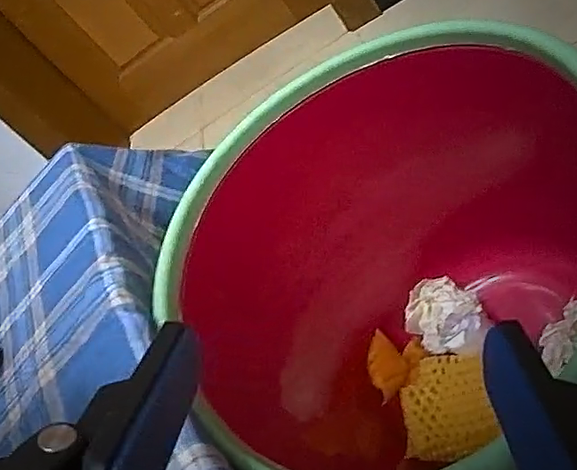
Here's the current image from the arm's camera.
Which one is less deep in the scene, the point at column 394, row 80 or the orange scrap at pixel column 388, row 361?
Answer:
The point at column 394, row 80 is closer to the camera.
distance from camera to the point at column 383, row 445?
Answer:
Estimated at 356 mm.
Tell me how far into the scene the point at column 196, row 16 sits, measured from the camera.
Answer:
It's roughly 1458 mm from the lens.
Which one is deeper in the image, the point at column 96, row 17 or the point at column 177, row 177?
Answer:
It would be the point at column 96, row 17.
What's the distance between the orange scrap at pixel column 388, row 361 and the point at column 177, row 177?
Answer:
They're about 266 mm apart.
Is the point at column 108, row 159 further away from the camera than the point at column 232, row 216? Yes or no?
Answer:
yes
